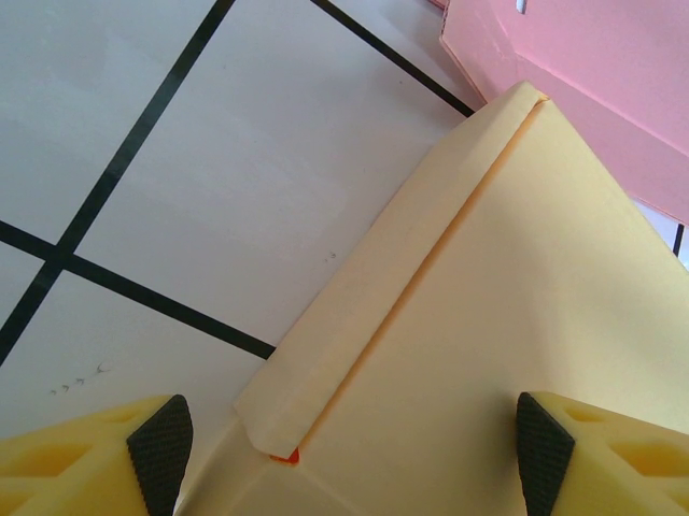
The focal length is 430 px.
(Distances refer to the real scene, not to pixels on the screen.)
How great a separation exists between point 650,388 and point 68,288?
0.144m

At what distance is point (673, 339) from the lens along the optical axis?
0.111 m

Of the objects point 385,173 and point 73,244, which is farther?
point 385,173

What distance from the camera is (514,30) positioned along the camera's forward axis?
15.6cm

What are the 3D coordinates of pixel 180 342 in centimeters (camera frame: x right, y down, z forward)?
(-4.0, 2.0, 10.5)

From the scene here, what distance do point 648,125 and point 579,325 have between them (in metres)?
0.134

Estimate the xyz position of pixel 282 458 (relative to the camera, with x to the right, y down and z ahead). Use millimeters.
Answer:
(-11, 36, 76)

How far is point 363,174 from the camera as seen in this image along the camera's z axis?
128 mm

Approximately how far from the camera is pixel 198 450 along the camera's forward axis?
0.341ft

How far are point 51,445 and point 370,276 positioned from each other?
6.5 cm

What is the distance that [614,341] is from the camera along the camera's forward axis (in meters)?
0.103

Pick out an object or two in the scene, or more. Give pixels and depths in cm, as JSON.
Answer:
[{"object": "box", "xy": [517, 323], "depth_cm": 9.3}]

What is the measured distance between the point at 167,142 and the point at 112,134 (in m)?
0.013

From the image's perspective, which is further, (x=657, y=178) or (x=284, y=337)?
(x=657, y=178)

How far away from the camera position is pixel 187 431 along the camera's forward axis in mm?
95

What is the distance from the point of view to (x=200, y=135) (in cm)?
11.1

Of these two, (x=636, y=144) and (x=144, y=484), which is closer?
(x=144, y=484)

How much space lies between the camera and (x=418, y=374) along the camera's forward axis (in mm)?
86
